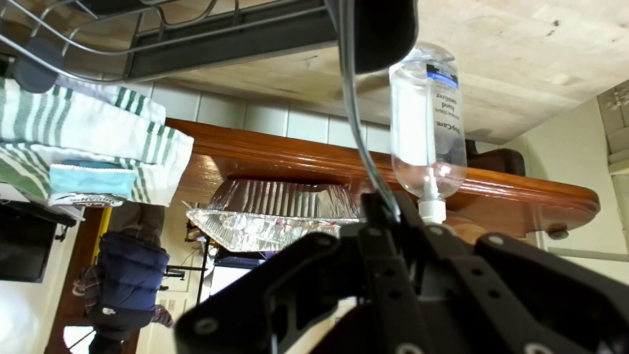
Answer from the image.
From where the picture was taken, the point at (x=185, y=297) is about 319.8 centimeters away.
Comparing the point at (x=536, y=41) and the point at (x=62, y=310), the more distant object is the point at (x=62, y=310).
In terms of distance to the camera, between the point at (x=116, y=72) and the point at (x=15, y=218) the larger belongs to the point at (x=15, y=218).
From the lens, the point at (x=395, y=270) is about 9.8 centimeters away.
